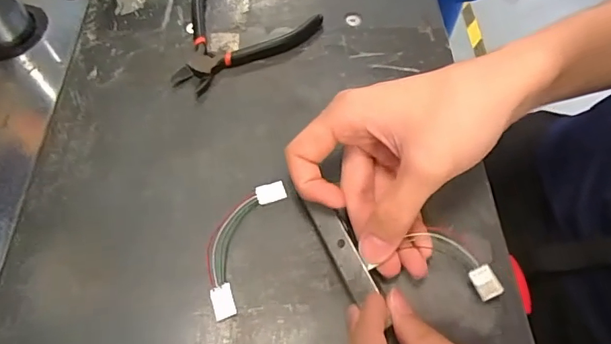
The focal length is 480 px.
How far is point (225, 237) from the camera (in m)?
0.283
